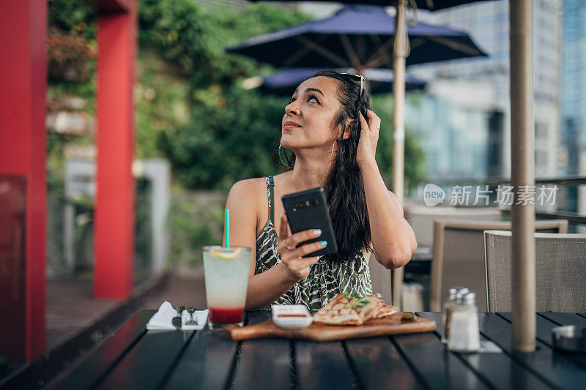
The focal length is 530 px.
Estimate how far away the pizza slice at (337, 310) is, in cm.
114.1
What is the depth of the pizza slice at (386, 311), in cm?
118.5
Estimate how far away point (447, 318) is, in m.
1.052
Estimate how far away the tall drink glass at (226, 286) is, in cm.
110.4
